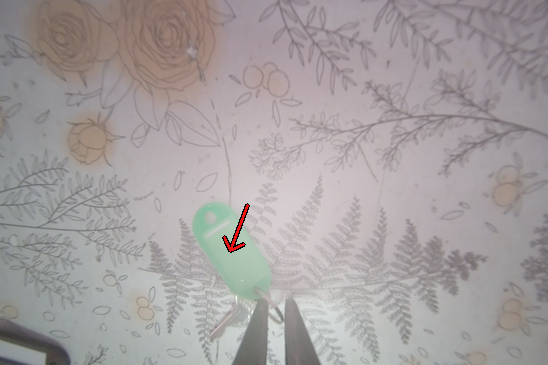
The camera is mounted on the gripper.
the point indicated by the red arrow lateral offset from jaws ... 0.020 meters to the left.
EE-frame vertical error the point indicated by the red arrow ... 0.023 meters up.
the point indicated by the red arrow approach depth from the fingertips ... 0.013 meters.
